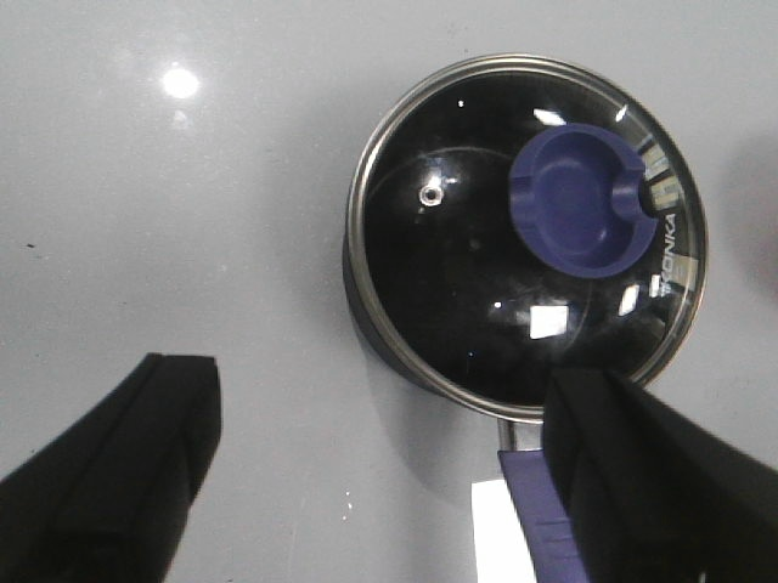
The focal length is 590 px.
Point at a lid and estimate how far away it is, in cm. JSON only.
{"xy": [525, 231], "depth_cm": 22.5}
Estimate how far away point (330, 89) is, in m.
0.372
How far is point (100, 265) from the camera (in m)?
0.328
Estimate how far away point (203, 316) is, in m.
0.332
